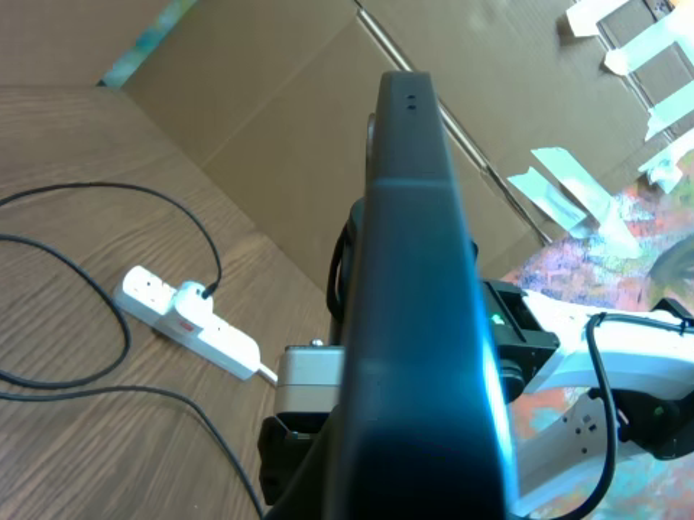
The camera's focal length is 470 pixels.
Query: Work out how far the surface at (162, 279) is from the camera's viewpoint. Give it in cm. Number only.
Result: 65.0
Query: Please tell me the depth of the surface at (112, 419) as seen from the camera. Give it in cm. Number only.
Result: 45.5
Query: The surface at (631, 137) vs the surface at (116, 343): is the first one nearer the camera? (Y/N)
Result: N
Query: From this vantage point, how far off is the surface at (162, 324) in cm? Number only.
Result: 57.5
